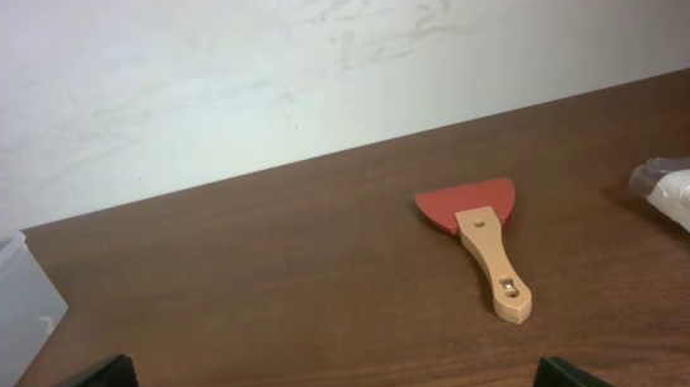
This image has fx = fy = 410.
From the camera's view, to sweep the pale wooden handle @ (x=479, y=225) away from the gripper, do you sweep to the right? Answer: yes
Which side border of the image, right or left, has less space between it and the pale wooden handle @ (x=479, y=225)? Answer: right
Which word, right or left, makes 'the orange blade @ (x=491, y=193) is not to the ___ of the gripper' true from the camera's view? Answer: left
